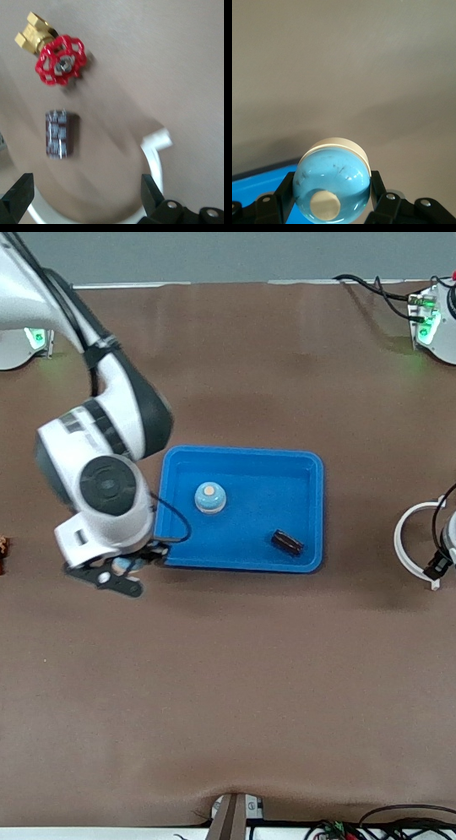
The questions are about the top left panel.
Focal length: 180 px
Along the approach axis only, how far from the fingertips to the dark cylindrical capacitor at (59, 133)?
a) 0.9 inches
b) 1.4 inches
a
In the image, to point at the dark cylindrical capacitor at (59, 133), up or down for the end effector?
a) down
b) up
b
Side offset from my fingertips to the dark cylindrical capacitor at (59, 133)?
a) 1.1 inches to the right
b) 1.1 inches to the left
b
